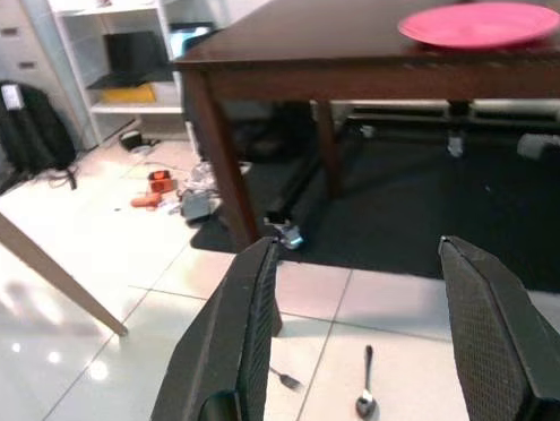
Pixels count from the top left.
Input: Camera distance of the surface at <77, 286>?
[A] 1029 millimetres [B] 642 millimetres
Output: [A] 1029 millimetres
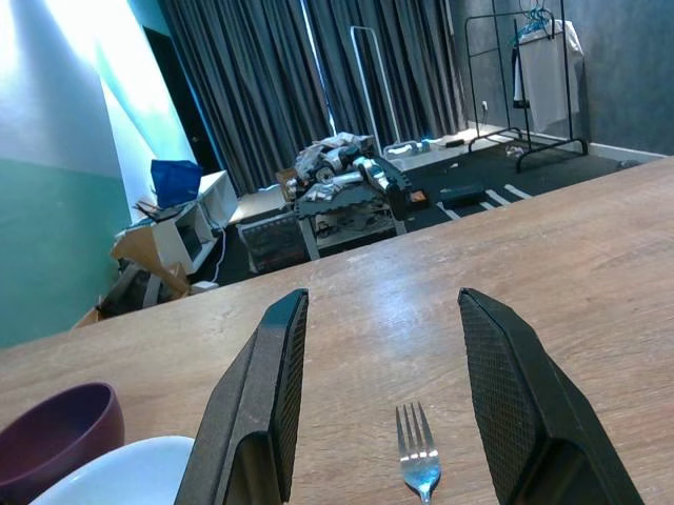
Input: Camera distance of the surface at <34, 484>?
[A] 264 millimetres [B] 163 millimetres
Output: [A] 264 millimetres
